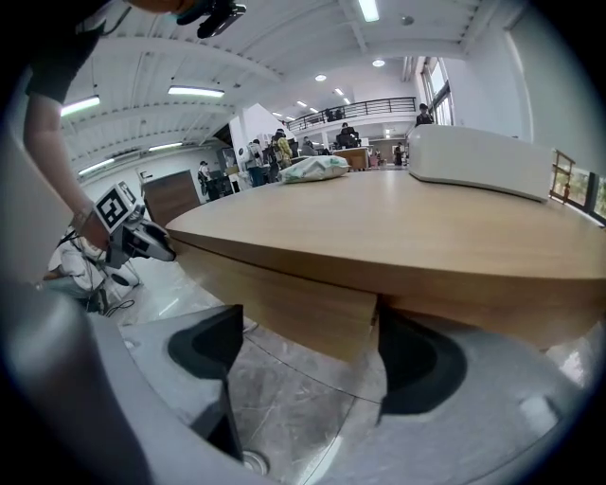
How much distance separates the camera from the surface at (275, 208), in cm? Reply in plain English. The surface at (275, 208) lies at roughly 14.9 cm from the camera.
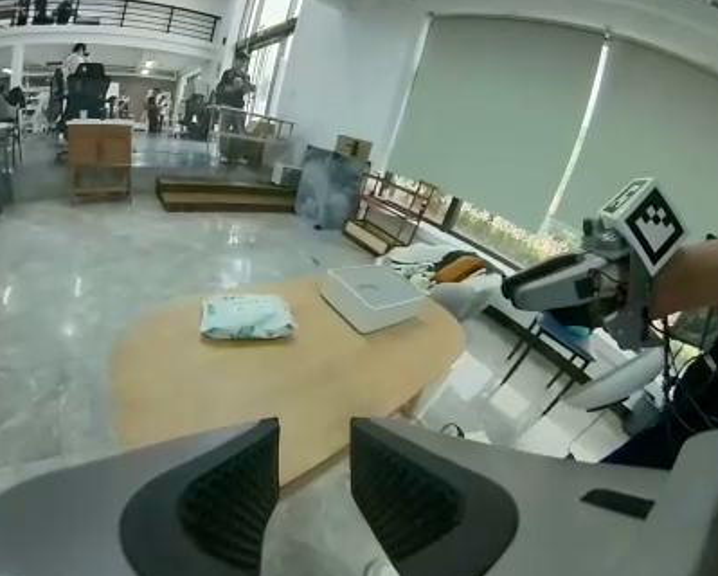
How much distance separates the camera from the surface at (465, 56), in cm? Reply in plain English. The surface at (465, 56) lies at roughly 210.4 cm from the camera.
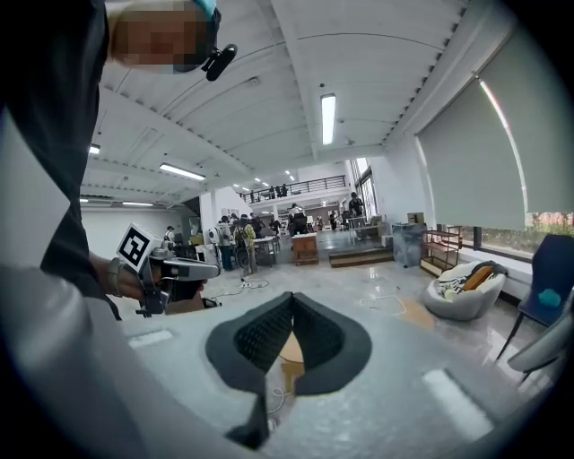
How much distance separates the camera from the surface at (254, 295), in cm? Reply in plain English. The surface at (254, 295) lies at roughly 215.6 cm from the camera.
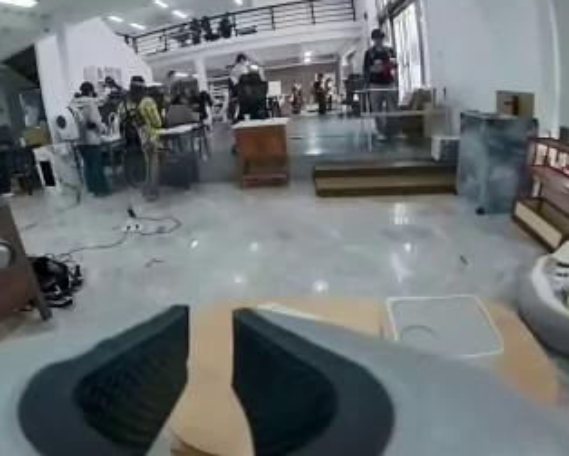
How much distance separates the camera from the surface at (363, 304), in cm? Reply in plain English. The surface at (363, 304) lies at roughly 89.5 cm from the camera.
